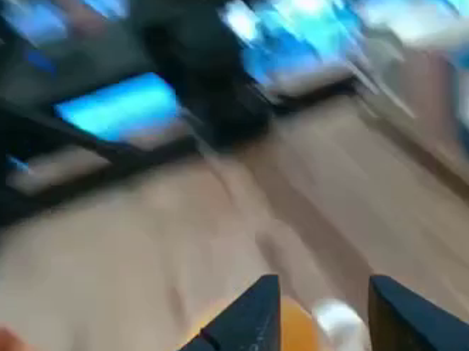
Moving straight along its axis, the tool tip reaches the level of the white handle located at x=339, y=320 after 156 millimeters.
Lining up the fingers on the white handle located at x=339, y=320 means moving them 23 millimeters right and 111 millimeters down.
